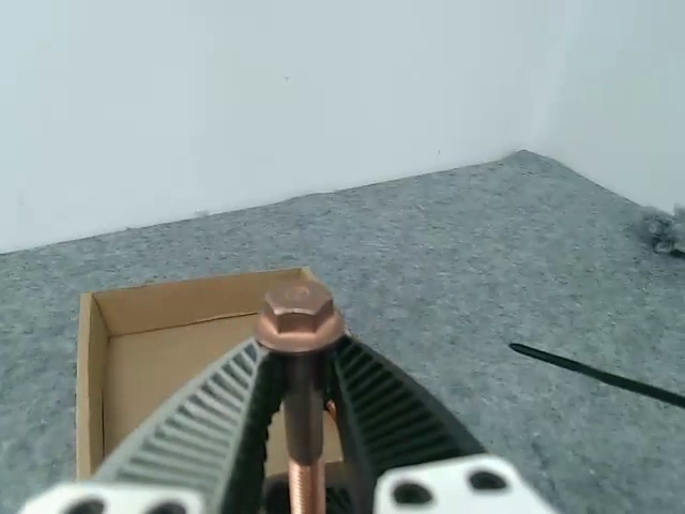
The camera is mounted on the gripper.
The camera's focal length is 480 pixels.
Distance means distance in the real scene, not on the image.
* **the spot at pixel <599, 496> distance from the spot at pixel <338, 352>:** 23 centimetres
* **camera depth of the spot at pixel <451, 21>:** 48 centimetres
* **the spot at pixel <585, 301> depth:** 40 centimetres
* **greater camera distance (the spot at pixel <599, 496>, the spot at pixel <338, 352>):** the spot at pixel <599, 496>
